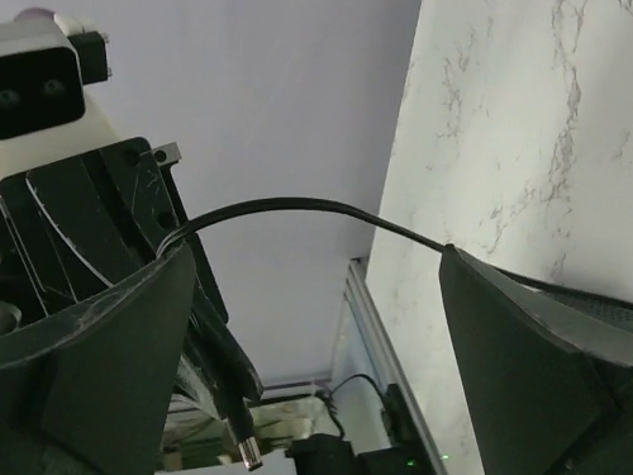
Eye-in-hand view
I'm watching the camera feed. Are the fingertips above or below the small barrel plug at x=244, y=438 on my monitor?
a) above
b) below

a

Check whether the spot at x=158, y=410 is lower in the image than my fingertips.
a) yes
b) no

a

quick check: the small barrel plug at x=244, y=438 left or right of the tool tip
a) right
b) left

b

